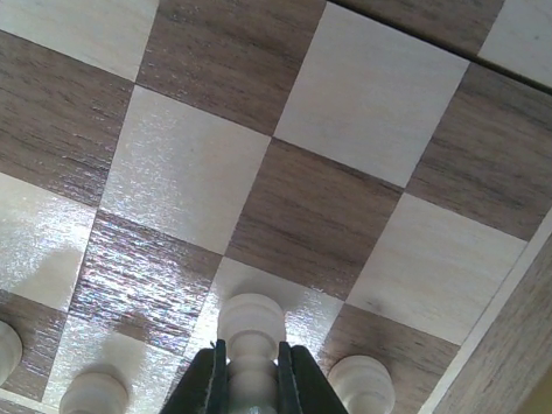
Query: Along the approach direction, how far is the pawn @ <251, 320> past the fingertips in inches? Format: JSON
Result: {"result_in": 0.4}
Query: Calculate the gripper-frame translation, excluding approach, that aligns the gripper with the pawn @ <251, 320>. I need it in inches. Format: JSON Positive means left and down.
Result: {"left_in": 0.0, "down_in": -0.2}
